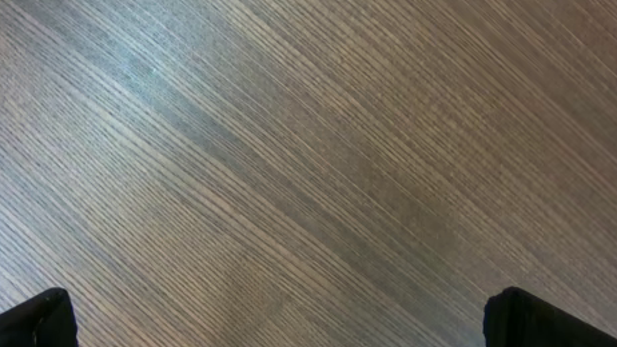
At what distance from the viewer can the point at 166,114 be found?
0.22 m

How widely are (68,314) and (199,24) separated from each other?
0.548 feet

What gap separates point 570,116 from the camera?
24.7 centimetres

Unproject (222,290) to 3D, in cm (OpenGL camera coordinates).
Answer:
(-4.5, -6.0, -22.5)

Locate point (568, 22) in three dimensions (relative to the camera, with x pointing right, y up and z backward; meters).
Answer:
(0.146, 0.086, -0.246)

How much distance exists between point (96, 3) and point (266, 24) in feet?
0.29

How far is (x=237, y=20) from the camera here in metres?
0.22

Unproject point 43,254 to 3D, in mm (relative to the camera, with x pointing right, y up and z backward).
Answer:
(-133, -41, -212)

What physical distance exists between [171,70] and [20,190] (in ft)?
0.32

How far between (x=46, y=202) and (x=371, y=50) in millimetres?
186

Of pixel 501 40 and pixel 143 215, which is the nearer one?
pixel 143 215

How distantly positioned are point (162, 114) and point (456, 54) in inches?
6.32

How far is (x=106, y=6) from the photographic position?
0.21 m

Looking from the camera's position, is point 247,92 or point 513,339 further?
point 247,92

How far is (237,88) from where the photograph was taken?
22.3 cm

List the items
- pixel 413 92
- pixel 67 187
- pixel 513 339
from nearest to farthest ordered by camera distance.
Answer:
1. pixel 513 339
2. pixel 67 187
3. pixel 413 92

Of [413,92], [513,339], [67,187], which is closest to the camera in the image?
[513,339]

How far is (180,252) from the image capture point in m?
0.22

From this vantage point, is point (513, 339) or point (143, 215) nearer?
point (513, 339)

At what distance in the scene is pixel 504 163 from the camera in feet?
0.80

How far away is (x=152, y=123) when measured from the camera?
0.22m

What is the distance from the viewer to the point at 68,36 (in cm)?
21.2

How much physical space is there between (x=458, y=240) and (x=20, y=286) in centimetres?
22.8
